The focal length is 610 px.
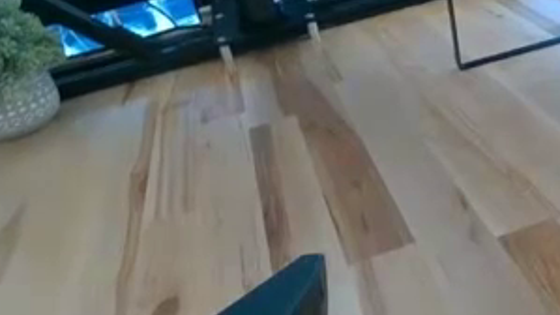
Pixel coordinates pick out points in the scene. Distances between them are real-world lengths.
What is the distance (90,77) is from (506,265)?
0.587m

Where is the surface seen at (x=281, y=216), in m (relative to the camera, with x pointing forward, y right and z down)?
(0.427, 0.003, 0.041)

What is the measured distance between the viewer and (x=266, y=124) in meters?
0.563

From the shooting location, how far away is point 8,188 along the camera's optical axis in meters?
0.591

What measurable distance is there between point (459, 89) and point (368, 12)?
27.4cm

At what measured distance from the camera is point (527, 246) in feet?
1.069

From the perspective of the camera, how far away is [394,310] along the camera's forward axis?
0.315 metres

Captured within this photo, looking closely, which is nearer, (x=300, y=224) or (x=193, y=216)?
(x=300, y=224)

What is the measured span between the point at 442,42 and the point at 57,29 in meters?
0.437

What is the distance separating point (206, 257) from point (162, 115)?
0.274 meters

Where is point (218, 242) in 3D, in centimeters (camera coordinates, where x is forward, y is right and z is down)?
(42.0, -3.9, 5.7)

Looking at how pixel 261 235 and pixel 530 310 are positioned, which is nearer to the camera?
pixel 530 310

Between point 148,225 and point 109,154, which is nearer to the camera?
point 148,225

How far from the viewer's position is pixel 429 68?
0.576 m

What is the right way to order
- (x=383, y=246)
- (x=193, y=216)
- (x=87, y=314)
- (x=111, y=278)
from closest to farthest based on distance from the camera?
(x=383, y=246) → (x=87, y=314) → (x=111, y=278) → (x=193, y=216)

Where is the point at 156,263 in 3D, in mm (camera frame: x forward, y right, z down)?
(421, -79, 70)

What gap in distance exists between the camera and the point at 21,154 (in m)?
0.650

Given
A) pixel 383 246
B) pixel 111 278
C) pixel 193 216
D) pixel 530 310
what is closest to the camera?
pixel 530 310

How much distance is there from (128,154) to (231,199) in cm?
15.9

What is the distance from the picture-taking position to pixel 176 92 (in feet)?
2.281

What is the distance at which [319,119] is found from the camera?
21.46 inches

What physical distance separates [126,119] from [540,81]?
1.361 feet

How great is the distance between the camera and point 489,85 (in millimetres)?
511
